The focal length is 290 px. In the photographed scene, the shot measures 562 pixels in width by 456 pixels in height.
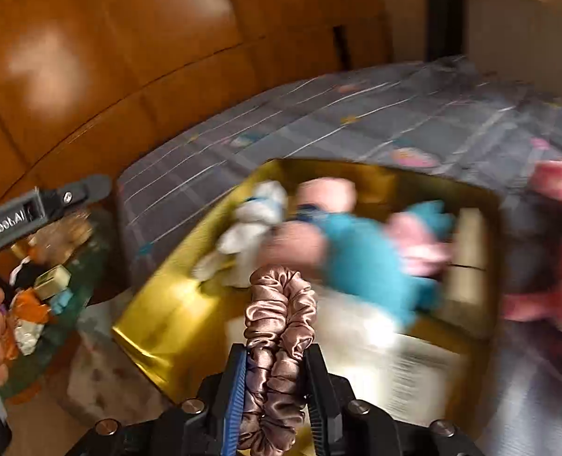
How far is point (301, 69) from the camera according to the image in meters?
0.969

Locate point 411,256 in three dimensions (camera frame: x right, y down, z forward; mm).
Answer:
(100, 19, 204)

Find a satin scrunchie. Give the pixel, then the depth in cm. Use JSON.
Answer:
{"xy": [279, 336], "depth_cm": 11.3}

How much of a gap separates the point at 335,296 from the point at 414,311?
79mm

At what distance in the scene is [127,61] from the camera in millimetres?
630

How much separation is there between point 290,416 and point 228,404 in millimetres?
32

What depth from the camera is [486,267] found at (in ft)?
0.608

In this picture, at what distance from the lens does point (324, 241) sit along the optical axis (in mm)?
200

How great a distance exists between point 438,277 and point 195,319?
22.6cm

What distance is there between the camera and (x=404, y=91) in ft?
1.936

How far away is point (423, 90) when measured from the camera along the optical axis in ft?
1.910

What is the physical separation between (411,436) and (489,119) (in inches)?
22.00

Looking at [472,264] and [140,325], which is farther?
[140,325]

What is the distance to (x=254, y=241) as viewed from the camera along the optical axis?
0.274m

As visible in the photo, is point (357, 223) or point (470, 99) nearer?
point (357, 223)

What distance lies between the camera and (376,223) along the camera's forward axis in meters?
0.292

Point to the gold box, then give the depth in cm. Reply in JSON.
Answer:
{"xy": [149, 323], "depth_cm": 24.0}

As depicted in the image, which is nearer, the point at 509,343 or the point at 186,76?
the point at 509,343

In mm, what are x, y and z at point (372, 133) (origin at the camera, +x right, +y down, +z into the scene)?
(151, -161, 445)
